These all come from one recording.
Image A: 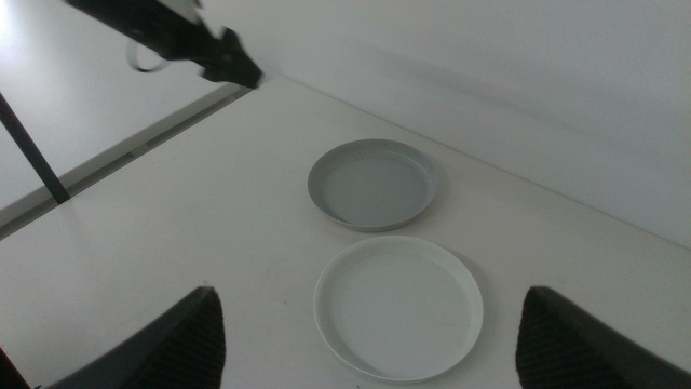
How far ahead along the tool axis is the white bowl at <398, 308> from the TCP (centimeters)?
Approx. 37.7 cm.
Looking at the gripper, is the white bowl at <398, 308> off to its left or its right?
Confirmed: right.
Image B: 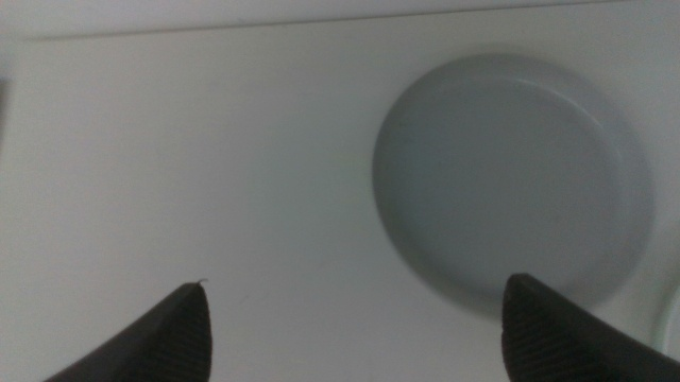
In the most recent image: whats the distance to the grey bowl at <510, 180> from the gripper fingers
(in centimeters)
The gap is 25.2 cm.
